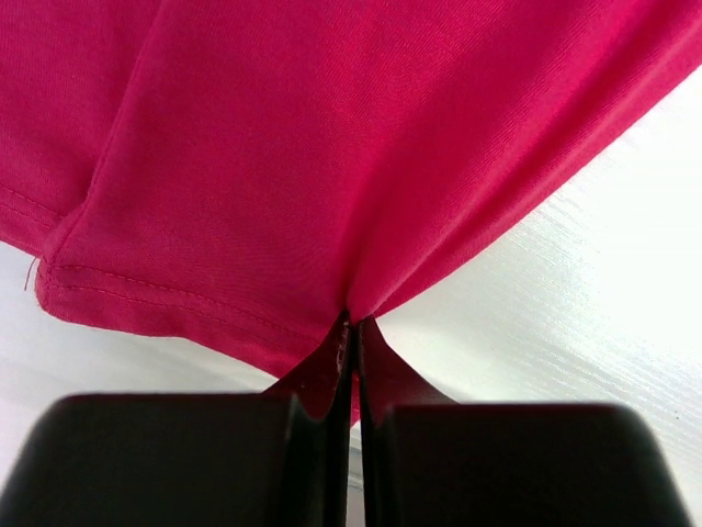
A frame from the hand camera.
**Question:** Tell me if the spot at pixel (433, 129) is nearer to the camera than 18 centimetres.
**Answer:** Yes.

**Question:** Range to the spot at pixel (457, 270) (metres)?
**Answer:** 0.137 metres.

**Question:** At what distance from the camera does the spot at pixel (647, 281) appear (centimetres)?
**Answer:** 13.4 centimetres.

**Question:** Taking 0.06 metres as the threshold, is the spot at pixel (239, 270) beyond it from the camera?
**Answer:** Yes.

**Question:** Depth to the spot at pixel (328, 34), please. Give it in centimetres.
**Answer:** 10.0 centimetres.

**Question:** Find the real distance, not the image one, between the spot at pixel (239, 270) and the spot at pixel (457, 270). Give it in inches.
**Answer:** 2.8 inches.

